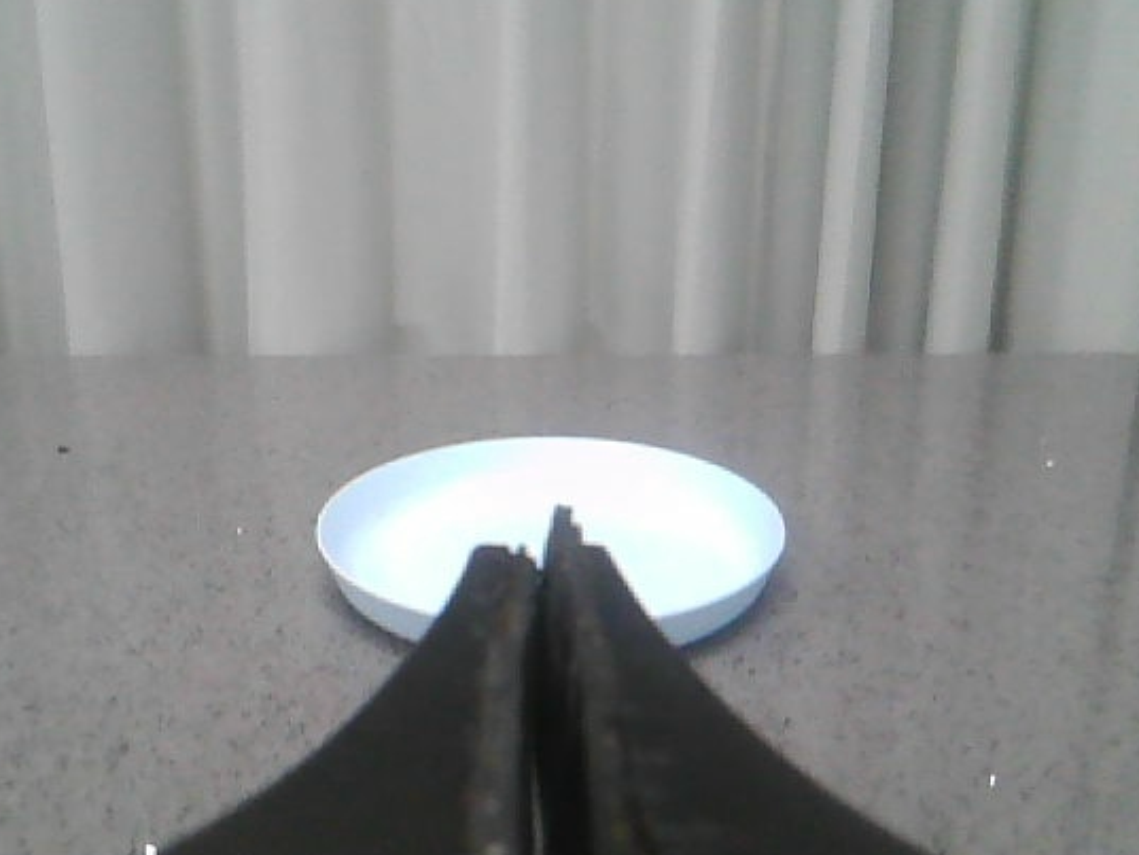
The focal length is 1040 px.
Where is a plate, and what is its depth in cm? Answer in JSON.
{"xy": [692, 533], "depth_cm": 43.9}
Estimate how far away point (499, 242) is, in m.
0.73
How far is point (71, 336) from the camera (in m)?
0.74
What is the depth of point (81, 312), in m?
0.74
